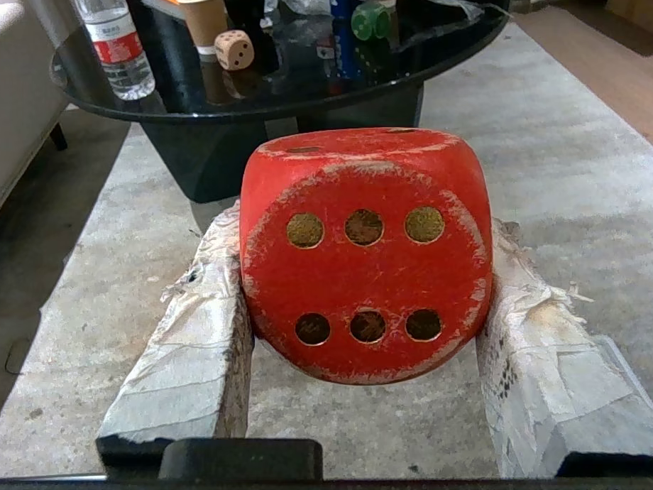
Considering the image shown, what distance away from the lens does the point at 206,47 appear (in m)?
0.84

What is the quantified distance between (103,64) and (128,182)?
2.375 feet

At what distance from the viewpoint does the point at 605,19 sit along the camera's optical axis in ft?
6.05

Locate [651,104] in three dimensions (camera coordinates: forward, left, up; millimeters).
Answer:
(1365, -971, 418)

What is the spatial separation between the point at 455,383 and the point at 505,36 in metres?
1.57

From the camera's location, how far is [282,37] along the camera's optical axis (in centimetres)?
86.2

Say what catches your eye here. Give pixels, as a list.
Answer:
- worn red die (365, 255)

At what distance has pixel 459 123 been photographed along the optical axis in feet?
4.58

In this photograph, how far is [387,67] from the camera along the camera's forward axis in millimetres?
716

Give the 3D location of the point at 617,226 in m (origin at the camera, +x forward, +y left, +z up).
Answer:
(1.013, -0.646, 0.041)

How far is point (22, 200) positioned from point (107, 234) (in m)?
0.39

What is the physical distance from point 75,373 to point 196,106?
58.6cm

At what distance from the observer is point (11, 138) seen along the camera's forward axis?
1145mm

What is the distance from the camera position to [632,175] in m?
1.14

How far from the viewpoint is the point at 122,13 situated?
0.66 m

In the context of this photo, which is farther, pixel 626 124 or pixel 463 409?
pixel 626 124

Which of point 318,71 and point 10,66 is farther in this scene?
point 10,66

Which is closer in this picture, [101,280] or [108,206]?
[101,280]
